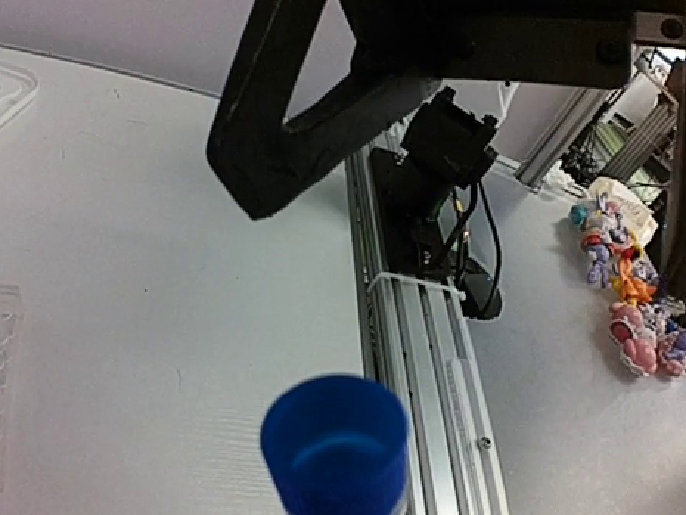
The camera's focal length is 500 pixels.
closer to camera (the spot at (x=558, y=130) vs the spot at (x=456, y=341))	The spot at (x=456, y=341)
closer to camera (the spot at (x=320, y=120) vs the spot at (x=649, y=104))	The spot at (x=320, y=120)
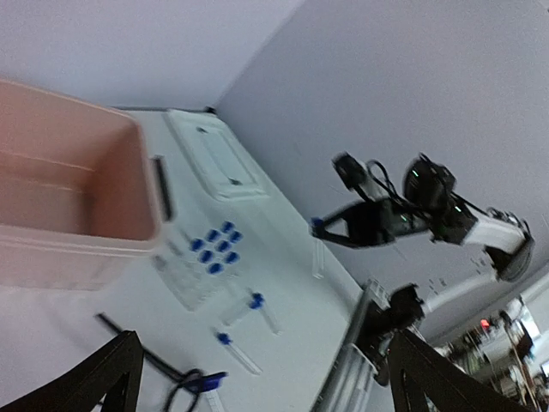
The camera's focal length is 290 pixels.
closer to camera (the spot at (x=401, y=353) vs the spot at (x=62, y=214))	The spot at (x=401, y=353)
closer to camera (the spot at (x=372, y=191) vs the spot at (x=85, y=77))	The spot at (x=372, y=191)
